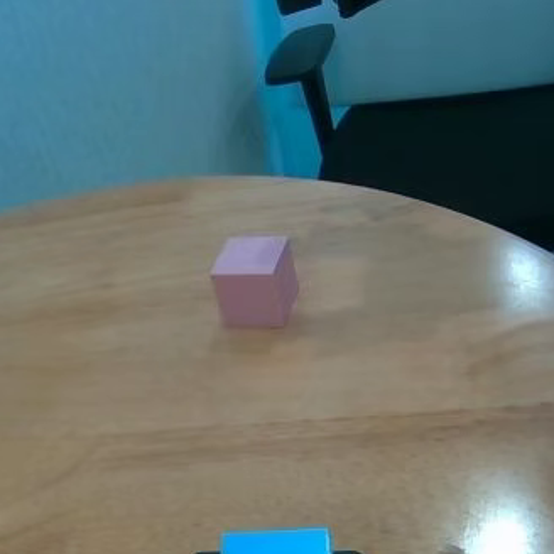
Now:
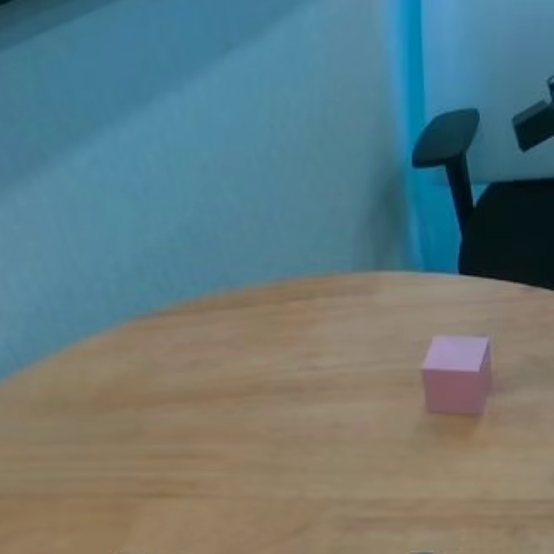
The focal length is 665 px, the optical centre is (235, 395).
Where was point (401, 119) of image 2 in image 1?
[255, 38]
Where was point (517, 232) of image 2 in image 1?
[376, 154]
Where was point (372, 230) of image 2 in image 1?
[229, 154]
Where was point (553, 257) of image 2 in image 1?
[410, 179]
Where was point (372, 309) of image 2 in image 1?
[180, 218]
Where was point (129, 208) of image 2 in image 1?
out of view
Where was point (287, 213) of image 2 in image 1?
[127, 131]
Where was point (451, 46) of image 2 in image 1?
out of view
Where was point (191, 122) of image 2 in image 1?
out of view
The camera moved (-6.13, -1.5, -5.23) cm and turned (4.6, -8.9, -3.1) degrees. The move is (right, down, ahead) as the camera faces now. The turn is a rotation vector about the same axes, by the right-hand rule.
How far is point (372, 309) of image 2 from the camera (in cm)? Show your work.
In image 1: (180, 218)
Lens distortion: small
Without the rotation = (180, 218) rotated by (-4.6, 8.9, 3.1) degrees = (292, 274)
Disparity in x = 292 − 372 = -80 px
Pixels from centre = 292 − 235 = 57 px
Depth = (focal length × move right − pixels from centre × move ahead) ÷ disparity = (665 × (-6.13) − 57 × (-5.23)) ÷ (-80) = (-4076.45 − (-298.11)) ÷ (-80) = -3778.34 ÷ (-80) = 47.2 cm
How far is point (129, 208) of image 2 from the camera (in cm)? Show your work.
In image 1: out of view, so can't triangulate
Depth by eye ≈ 66.9 cm
